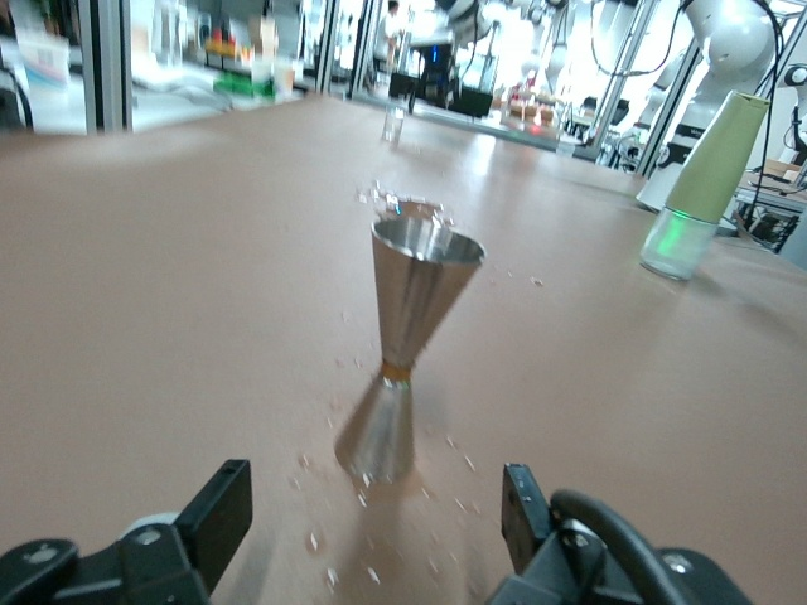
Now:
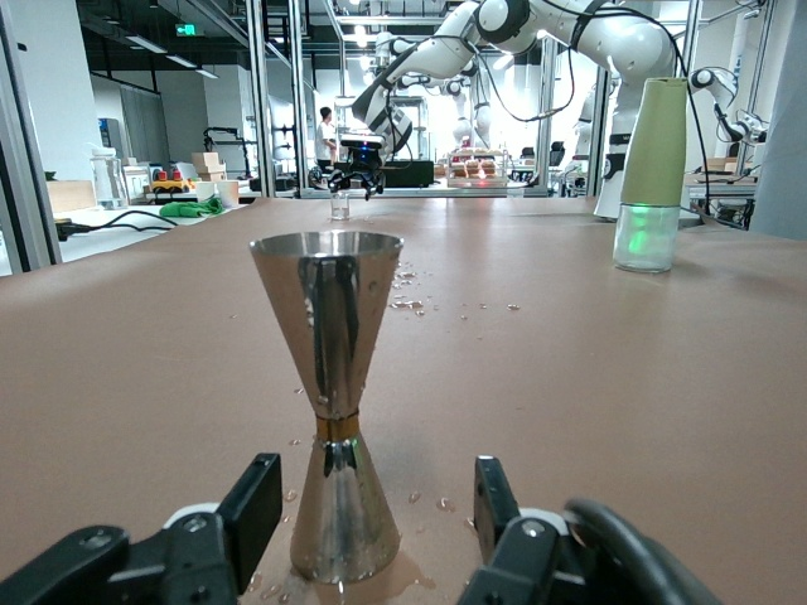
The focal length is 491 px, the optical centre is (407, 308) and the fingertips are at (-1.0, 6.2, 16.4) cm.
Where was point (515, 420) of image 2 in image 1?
[517, 387]
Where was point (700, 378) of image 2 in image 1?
[680, 393]
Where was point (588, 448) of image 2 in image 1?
[571, 427]
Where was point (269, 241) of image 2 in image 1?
[382, 226]
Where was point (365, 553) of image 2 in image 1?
[392, 465]
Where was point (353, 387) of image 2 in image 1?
[416, 346]
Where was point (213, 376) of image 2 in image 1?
[269, 285]
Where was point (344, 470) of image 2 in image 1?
[391, 403]
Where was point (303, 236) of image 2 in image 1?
[408, 223]
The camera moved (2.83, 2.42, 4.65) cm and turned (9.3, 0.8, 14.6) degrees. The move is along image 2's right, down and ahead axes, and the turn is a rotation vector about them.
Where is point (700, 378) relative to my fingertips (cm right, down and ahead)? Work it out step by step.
Same point in image 1: (680, 393)
Lens distortion: small
With the camera's turn undone = (680, 393) rotated by (-9.3, -0.8, -14.6) degrees = (702, 402)
Parallax in y = 402 − 378 = 24 px
Pixels from centre = 402 − 308 = 94 px
Depth = (focal length × move down − pixels from centre × move ahead) ÷ parallax = (491 × 2.42 − 94 × 4.65) ÷ 24 = (1188.22 − 437.1) ÷ 24 = 751.12 ÷ 24 = 31.3 cm
Right of the camera ≈ 18.9 cm
Down from the camera ≈ 4.6 cm
From the fingertips = (right, down, depth) − fingertips = (18.9, 4.6, 31.3) − (-1.0, 6.2, 16.4) = (19.9, -1.6, 14.9) cm
Would the fingertips close on that exact spot? no
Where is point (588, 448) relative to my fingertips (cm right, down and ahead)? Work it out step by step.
Same point in image 1: (571, 427)
Lens distortion: small
With the camera's turn undone = (571, 427) rotated by (-9.3, -0.8, -14.6) degrees = (607, 466)
Parallax in x = 607 − 588 = 19 px
Pixels from centre = 607 − 407 = 200 px
Depth = (focal length × move right − pixels from centre × move ahead) ÷ parallax = (491 × 2.83 − 200 × 4.65) ÷ 19 = (1389.53 − 930) ÷ 19 = 459.53 ÷ 19 = 24.2 cm
Right of the camera = (x − centre x) × depth ÷ focal length = (588 − 407) × 24.2 ÷ 491 = 8.9 cm
Down from the camera = (y − centre y) × depth ÷ focal length = (448 − 308) × 24.2 ÷ 491 = 6.9 cm
From the fingertips = (right, down, depth) − fingertips = (8.9, 6.9, 24.2) − (-1.0, 6.2, 16.4) = (9.9, 0.7, 7.8) cm
Would the fingertips close on that exact spot? no
